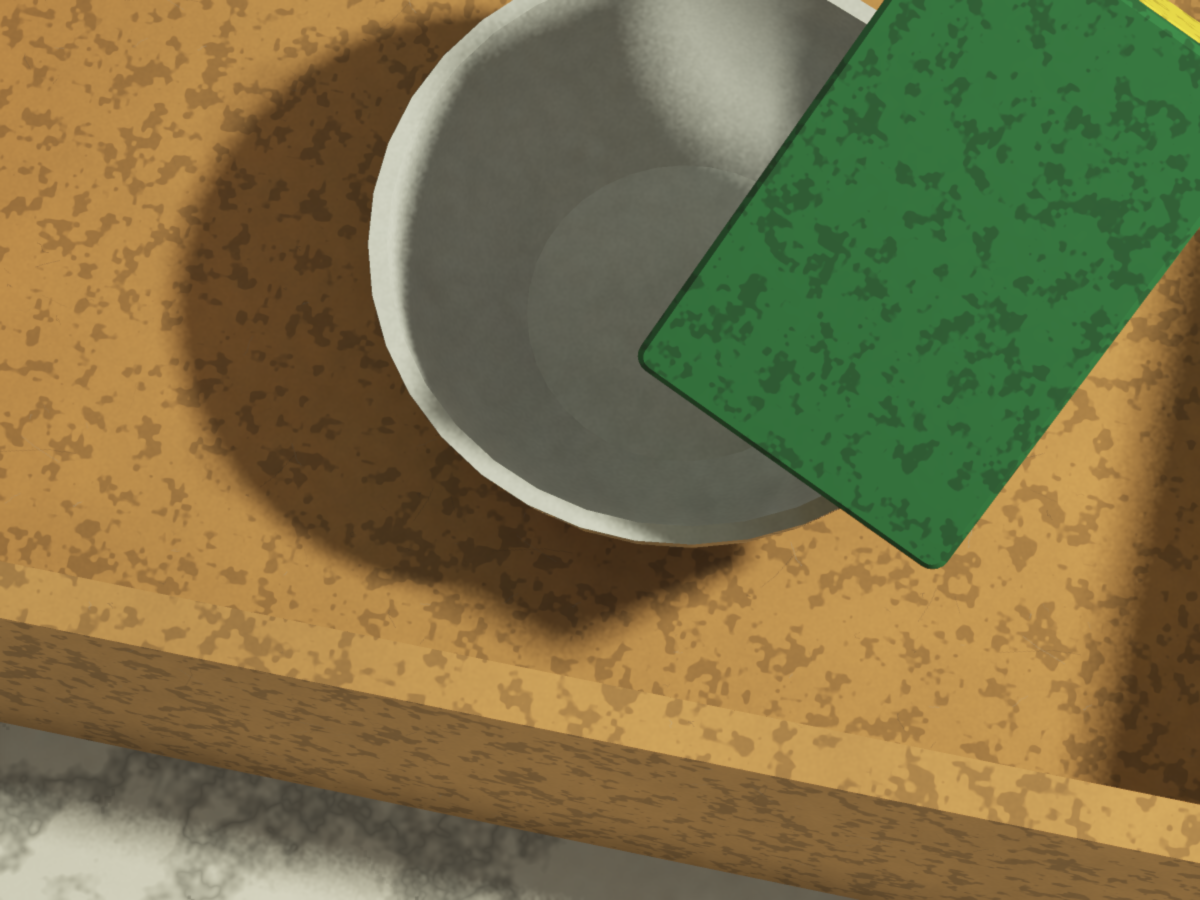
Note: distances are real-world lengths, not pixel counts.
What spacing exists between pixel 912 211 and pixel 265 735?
0.132 metres

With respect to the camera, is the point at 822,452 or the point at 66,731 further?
the point at 66,731

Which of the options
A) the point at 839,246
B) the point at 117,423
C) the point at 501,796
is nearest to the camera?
the point at 839,246

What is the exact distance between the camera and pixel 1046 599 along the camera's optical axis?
0.572 m

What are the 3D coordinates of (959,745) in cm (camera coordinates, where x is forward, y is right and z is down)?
(56.4, 5.9, 4.9)

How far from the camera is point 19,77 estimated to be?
0.604 metres

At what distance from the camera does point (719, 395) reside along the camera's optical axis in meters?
0.508

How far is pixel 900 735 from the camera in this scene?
0.565 m

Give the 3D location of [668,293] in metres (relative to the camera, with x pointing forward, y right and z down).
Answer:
(0.586, 0.012, -0.027)

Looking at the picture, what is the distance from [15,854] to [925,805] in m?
0.162

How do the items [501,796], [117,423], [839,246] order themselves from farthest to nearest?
[117,423] → [501,796] → [839,246]

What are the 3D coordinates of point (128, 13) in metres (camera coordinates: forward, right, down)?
(0.608, -0.084, -0.078)

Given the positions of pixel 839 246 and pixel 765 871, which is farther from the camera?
pixel 765 871

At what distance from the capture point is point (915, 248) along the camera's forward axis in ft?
1.635

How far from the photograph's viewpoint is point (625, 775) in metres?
0.509

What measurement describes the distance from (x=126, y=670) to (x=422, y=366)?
74 millimetres

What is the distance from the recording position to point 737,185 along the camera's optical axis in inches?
23.29

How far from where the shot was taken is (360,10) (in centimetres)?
60.8

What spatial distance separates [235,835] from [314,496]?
0.193 ft

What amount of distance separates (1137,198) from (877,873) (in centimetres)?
11.7

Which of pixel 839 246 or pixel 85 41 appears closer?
pixel 839 246

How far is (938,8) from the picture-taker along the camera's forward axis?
490 mm

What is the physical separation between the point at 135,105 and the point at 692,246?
0.335 feet
